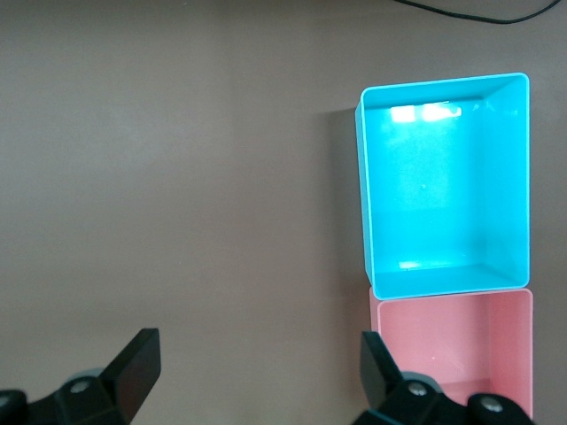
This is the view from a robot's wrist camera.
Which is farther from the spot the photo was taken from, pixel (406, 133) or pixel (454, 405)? pixel (406, 133)
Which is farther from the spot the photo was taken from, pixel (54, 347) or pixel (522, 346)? pixel (54, 347)
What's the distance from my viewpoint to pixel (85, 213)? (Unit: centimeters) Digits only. 61.9
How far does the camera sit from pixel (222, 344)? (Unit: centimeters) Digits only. 64.3
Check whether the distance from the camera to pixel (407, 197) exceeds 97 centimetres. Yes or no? No
